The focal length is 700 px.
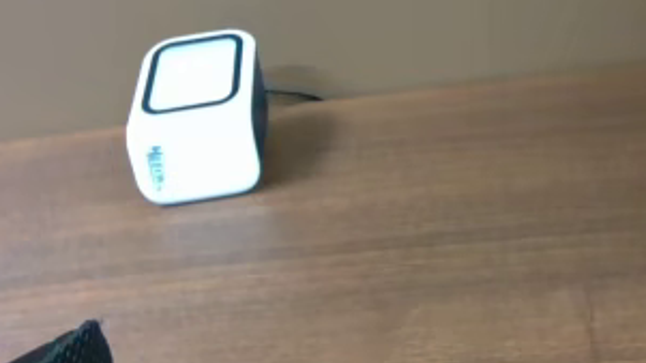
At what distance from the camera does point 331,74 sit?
0.633 meters

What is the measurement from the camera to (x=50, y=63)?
665 millimetres

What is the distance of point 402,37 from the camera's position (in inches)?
23.82

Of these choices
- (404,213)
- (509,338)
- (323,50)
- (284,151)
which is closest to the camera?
(509,338)

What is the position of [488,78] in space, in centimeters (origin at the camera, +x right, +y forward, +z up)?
(15.0, 61.4, 9.3)

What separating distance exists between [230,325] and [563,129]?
277mm

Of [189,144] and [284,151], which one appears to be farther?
[284,151]

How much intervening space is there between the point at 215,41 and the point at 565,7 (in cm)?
29.4

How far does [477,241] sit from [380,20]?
25.8 cm

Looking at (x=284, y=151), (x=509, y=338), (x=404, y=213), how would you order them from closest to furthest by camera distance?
(x=509, y=338) → (x=404, y=213) → (x=284, y=151)

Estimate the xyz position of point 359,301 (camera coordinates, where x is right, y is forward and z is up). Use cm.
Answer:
(2.2, 39.6, -6.6)

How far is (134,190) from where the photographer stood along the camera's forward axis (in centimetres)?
56.9

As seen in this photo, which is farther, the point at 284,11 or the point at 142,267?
the point at 284,11

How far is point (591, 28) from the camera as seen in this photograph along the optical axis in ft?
1.885

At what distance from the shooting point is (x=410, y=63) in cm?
61.7

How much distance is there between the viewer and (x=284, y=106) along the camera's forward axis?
65.4cm

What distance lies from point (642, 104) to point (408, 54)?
0.680ft

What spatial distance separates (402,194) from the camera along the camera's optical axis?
1.573ft

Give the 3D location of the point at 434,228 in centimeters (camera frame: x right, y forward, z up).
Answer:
(7.1, 43.9, -3.0)

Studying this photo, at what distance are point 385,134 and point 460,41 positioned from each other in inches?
4.55

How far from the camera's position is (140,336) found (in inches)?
16.41

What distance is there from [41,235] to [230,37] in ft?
0.643

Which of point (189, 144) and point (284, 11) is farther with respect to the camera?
point (284, 11)
